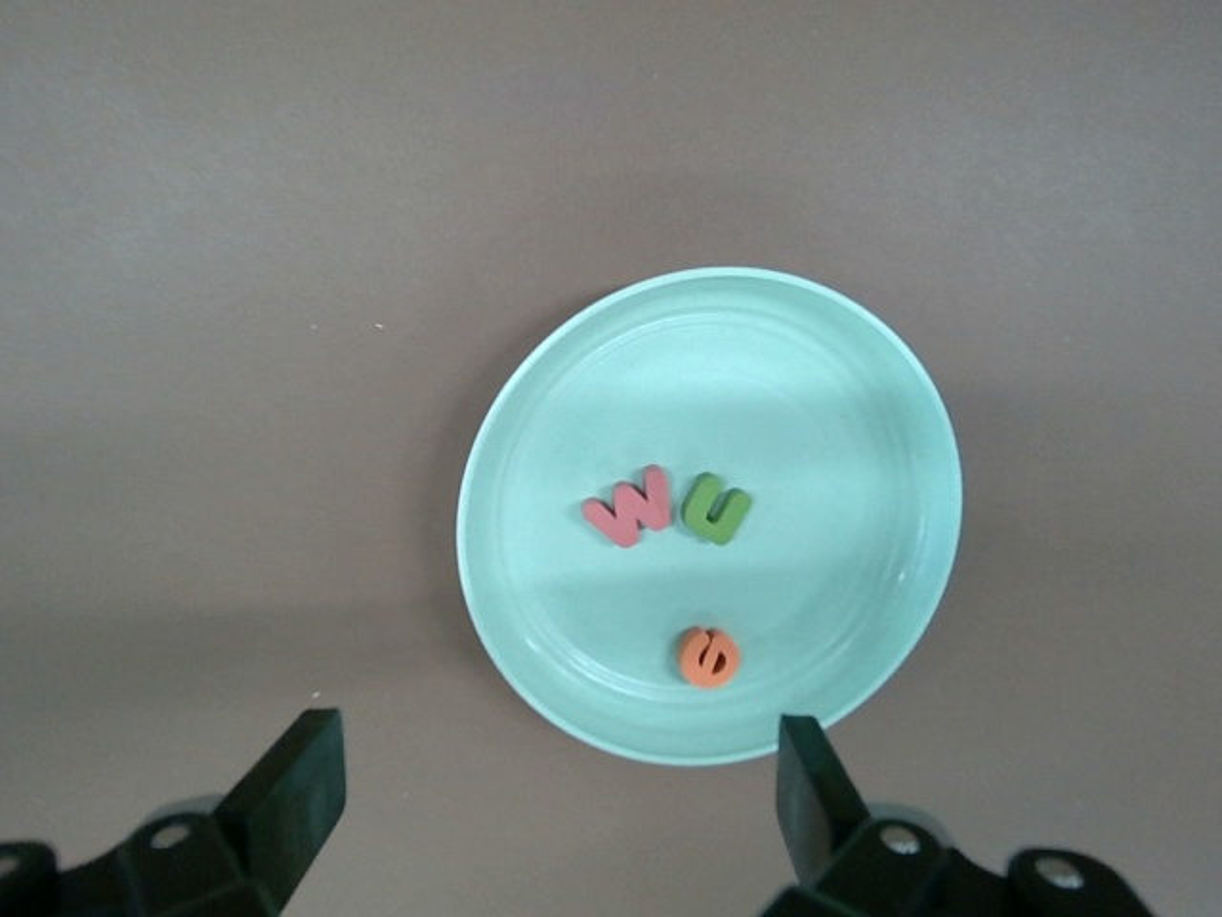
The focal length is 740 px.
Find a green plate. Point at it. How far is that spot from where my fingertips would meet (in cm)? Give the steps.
Where the fingertips would meet: pixel (567, 730), depth ≈ 16.4 cm
Green plate: pixel (879, 383), depth ≈ 28.8 cm
Forward = object depth − fingertip depth = 28.8 − 16.4 = 12.4 cm
Right of the fingertips ≈ 11.4 cm
Down from the fingertips ≈ -9.0 cm
Total distance = √(forward² + right² + down²) = √(12.4² + 11.4² + (-9.0)²) = 19.1 cm
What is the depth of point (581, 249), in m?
0.281
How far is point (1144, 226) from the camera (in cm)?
30.8
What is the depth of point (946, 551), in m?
0.300
